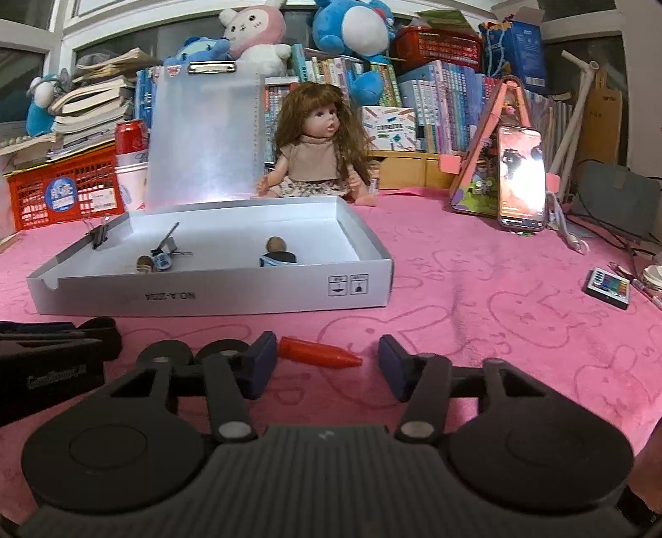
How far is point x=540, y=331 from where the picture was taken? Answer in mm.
I'd estimate 186mm.
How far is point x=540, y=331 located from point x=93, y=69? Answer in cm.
84.4cm or so.
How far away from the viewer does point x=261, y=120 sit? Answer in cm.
It's about 55.1cm away.
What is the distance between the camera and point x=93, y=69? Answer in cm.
Looks like 41.8cm.
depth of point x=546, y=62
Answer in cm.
The depth is 62.4cm.
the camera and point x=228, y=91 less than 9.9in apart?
No
